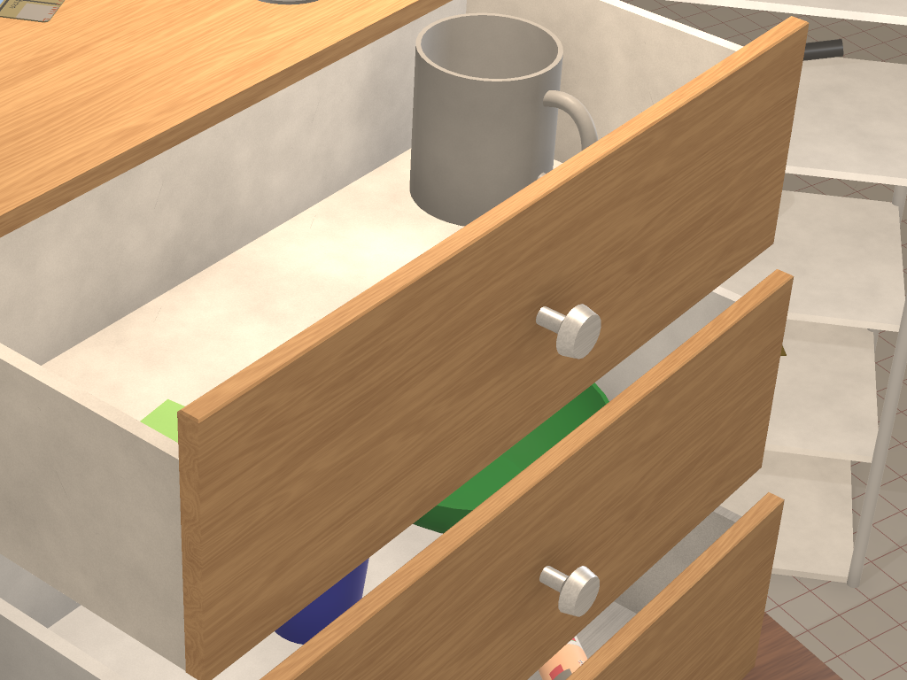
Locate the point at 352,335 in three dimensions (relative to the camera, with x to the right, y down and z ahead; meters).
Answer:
(-0.044, -0.002, 0.924)

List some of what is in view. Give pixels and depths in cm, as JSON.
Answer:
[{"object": "mug", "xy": [485, 118], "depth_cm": 122.0}]

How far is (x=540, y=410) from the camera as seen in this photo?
1102 mm

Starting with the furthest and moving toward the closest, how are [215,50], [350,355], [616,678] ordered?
[616,678] > [215,50] > [350,355]

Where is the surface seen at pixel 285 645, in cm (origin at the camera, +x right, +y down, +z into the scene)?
(-9.5, 17.3, 119.5)

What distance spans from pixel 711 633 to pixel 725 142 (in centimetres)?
34.8

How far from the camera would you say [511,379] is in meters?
1.062

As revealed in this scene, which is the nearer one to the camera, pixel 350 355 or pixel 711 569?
pixel 350 355

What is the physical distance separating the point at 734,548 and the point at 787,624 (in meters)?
1.484

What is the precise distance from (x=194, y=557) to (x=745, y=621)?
57.6 cm

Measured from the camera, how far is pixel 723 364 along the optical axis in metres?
1.233

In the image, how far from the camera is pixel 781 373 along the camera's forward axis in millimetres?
2844

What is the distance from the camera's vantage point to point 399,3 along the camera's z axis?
1.145 metres

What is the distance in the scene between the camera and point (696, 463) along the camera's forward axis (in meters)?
1.260

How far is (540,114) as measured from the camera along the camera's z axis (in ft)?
4.046

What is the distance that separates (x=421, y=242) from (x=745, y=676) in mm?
401

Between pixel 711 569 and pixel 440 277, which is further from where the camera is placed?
pixel 711 569

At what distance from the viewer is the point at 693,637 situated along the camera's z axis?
1316mm
